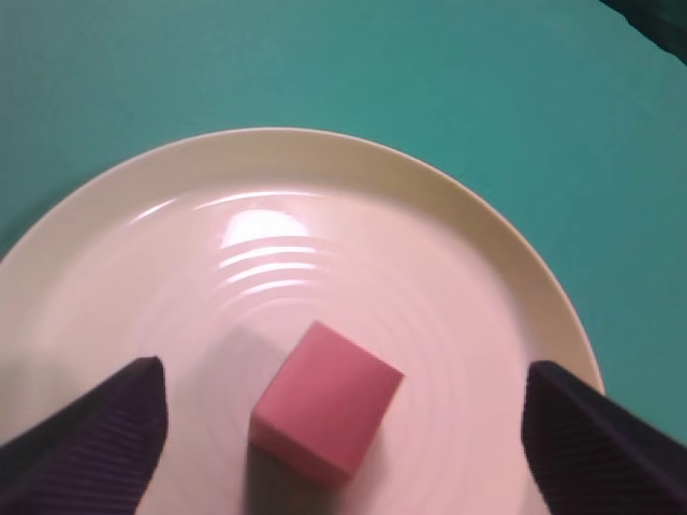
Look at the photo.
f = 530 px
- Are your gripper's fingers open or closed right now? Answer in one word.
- Open
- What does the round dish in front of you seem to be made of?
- Glossy plastic or ceramic
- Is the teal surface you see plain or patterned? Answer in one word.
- Plain
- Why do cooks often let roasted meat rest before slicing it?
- Resting helps the meat hold on to its juices when it is cut.
- Depth estimate for the cream plate at x=430, y=181, please. I need it in cm. Round it.
- The depth of the cream plate at x=430, y=181 is 20 cm.
